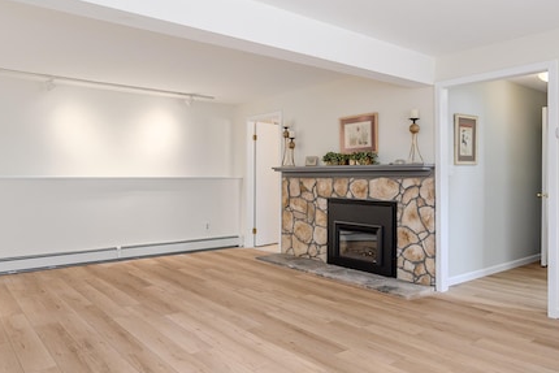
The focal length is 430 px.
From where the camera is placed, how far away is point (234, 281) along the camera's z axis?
4653 millimetres

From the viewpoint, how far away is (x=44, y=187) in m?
5.16

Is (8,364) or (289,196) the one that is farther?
(289,196)

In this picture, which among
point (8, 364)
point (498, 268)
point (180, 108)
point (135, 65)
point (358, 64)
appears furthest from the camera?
point (180, 108)

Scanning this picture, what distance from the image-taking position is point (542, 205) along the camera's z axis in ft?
18.6

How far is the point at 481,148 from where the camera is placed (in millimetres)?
5024

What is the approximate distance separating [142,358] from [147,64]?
2970 mm

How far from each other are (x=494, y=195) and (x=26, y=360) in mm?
4963

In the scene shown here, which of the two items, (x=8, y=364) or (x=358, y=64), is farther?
(x=358, y=64)

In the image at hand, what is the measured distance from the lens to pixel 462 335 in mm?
3200

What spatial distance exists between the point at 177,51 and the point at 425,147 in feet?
8.74

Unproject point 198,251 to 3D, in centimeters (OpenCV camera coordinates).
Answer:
(-124, 98, 644)

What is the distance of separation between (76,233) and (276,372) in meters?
3.94

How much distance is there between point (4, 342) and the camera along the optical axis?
2871 mm

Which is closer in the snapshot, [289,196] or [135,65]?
[135,65]

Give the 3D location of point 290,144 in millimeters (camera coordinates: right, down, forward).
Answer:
(143, -579, 5906)

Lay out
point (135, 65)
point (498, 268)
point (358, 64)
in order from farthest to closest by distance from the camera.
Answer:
point (498, 268) > point (135, 65) > point (358, 64)

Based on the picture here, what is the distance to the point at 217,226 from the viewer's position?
6829 mm

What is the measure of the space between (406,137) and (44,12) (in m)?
3.56

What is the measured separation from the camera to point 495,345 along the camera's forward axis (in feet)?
10.0

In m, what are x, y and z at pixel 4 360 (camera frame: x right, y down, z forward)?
(-1.71, 1.08, 2.59)

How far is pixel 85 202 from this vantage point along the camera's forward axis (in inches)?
216

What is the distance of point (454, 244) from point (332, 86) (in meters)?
2.35
